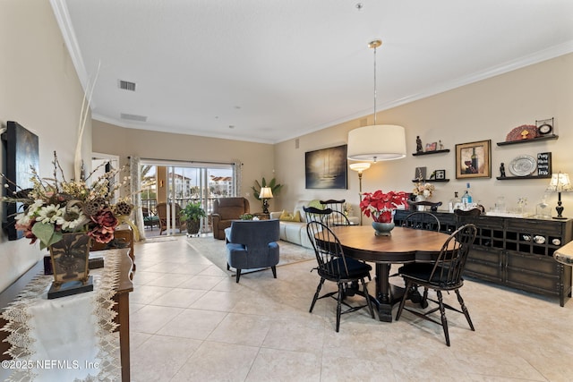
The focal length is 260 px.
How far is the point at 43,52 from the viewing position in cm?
202

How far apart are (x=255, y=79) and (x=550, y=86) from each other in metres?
3.82

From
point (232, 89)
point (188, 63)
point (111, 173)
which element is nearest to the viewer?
point (111, 173)

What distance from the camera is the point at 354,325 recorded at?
2.45 meters

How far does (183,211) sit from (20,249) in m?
6.01

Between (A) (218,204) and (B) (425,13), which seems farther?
(A) (218,204)

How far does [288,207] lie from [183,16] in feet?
19.8

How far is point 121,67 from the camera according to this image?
11.5 feet

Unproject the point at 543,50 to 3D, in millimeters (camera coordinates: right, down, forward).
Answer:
(3138, -1719, 3131)

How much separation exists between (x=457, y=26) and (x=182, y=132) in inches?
255

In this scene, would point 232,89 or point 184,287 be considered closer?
point 184,287

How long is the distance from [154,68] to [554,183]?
205 inches

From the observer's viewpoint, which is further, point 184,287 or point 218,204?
point 218,204

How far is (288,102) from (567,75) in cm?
383

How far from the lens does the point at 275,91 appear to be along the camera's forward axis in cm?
442

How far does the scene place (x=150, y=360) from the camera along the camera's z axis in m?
1.97

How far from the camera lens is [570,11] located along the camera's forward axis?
245cm

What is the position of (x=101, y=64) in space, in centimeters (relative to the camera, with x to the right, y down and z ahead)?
(-246, -168, 341)

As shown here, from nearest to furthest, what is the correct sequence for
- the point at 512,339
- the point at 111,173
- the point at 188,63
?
the point at 111,173, the point at 512,339, the point at 188,63

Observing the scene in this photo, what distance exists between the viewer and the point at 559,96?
10.2ft

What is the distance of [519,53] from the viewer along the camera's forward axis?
320 cm

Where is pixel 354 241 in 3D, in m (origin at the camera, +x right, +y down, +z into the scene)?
(0.66, 0.50, 2.51)

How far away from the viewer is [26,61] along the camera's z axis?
1695 mm
